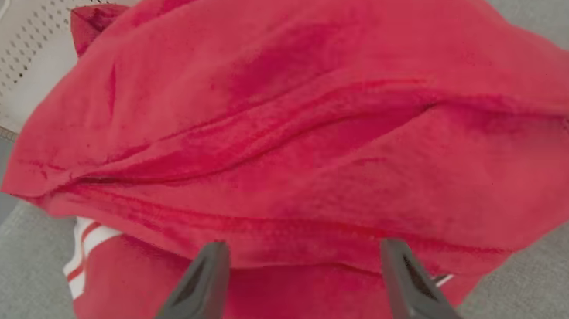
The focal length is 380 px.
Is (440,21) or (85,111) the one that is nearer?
(440,21)

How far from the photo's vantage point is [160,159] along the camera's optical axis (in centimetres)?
14.5

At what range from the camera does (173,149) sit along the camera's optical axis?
5.69 inches

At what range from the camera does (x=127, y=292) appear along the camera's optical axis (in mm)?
146

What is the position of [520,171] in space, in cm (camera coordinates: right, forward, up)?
(8.2, 12.7, -0.4)

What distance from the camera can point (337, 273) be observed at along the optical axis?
0.430 ft

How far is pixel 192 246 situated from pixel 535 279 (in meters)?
0.15

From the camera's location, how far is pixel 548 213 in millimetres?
123

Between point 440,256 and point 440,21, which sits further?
point 440,21

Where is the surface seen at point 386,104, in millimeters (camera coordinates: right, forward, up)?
(36, 135, 19)

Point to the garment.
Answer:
(344, 122)

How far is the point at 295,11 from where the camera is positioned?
0.494 feet

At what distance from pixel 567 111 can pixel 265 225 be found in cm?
11.4

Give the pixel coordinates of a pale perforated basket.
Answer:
(11,36)

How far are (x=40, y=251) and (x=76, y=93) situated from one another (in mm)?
79

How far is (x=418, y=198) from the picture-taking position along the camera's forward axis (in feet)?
0.40

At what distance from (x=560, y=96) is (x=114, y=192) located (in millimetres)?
170

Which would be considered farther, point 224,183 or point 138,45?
point 138,45

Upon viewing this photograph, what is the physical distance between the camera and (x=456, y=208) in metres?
0.12
